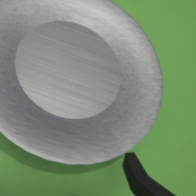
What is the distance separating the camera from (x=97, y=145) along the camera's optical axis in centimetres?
16.5

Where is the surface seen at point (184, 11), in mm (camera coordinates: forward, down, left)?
(297, -111, -121)

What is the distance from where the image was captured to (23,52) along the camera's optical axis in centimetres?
17.9

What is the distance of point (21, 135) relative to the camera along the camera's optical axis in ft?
0.47

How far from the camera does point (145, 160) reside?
192 mm

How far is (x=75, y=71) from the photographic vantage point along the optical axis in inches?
7.55

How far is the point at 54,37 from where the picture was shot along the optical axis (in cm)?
19.6

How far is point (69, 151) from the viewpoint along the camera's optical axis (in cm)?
15.5

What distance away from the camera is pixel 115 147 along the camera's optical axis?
0.551ft

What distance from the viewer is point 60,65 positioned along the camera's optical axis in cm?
18.8
